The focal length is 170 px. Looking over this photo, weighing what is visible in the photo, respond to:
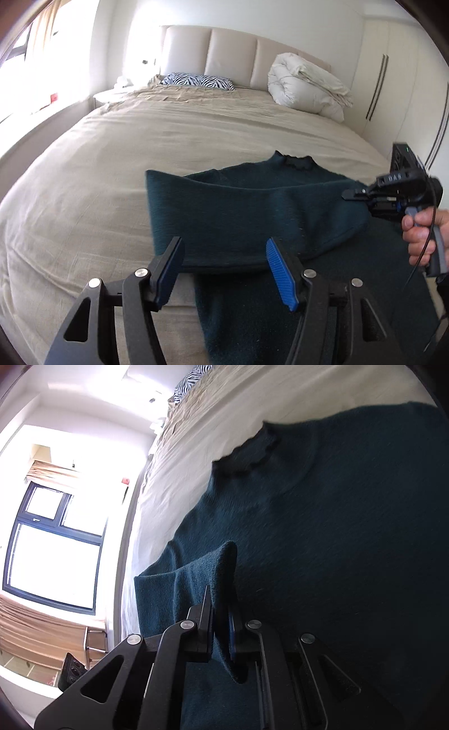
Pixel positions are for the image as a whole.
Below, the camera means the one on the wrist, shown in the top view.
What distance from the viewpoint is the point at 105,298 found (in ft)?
0.180

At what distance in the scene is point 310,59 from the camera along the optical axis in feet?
4.181

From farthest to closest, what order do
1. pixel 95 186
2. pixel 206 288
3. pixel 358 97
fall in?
pixel 358 97 > pixel 95 186 > pixel 206 288

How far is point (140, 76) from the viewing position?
4.891 feet

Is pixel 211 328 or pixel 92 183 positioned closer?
pixel 211 328

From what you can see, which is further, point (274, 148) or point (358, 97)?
point (358, 97)

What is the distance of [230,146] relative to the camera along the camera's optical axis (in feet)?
1.287

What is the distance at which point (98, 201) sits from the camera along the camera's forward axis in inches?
7.80

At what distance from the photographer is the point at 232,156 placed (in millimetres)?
356

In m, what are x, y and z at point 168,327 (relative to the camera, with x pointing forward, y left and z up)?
(0.115, 0.050, -0.122)

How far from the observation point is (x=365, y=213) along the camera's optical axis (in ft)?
0.668

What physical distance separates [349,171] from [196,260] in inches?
20.58

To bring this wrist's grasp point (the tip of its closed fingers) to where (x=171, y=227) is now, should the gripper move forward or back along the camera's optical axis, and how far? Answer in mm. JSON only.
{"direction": "forward", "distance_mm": 39}

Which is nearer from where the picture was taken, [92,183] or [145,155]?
[92,183]

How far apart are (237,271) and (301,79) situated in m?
1.296

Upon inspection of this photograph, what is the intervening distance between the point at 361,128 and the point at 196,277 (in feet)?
7.795

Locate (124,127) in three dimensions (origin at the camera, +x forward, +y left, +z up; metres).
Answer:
(0.399, 0.279, 0.183)

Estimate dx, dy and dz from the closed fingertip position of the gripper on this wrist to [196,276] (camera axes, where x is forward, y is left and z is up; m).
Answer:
(0.026, 0.028, -0.048)

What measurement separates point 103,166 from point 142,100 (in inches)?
22.70

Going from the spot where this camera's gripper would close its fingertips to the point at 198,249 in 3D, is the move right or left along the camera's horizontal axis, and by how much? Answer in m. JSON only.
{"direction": "left", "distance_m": 0.025}

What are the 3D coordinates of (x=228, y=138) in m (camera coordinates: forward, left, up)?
(0.432, -0.012, 0.142)

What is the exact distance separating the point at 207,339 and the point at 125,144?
0.382 m

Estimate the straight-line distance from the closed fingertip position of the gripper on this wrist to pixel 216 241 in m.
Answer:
0.047

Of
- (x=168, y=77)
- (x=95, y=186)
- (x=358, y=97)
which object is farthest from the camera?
(x=358, y=97)

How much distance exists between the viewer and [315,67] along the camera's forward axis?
89.6 cm

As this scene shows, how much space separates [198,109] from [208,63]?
47.07 inches

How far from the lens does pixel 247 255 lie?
0.557 ft
